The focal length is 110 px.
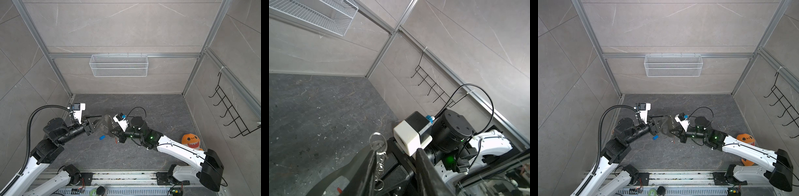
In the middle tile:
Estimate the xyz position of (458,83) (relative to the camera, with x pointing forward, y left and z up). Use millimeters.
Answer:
(686, -362, 85)

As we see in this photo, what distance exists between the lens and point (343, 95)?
0.64m

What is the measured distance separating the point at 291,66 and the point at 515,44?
112.5 cm

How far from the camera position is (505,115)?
2.008 feet

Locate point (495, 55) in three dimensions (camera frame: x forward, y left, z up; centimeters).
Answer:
(59.8, -51.6, 21.3)

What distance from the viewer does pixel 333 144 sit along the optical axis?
17.23 inches

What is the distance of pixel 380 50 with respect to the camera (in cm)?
89.0

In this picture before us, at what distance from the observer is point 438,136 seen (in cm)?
21.6

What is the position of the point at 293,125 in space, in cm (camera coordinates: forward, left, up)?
(39.0, 38.8, -9.2)

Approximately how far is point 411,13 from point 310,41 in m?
0.66

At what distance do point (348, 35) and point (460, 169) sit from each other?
2.419 ft

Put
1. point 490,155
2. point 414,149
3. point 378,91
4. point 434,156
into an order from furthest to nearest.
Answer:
point 378,91, point 490,155, point 434,156, point 414,149

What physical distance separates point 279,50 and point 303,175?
478mm

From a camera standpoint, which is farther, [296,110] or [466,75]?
[466,75]

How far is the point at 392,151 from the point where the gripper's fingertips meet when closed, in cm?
10.5

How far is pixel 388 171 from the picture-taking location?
174 millimetres

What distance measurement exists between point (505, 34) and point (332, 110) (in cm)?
94.9

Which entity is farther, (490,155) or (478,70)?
(478,70)

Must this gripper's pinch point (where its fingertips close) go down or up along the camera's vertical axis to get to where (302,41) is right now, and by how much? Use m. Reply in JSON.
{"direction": "up", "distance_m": 0.288}

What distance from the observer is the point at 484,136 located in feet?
1.11

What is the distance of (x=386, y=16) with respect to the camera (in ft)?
2.28

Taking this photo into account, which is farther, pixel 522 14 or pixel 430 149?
pixel 522 14

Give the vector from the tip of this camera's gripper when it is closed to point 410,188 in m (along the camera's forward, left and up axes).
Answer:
(0.095, -0.021, -0.095)

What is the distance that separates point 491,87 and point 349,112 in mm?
792

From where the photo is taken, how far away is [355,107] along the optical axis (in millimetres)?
644

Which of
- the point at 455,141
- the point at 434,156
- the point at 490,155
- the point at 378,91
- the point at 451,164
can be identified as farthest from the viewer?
the point at 378,91

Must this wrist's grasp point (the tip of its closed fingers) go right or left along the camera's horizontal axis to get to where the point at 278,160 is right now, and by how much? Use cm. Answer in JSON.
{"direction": "left", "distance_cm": 34.9}
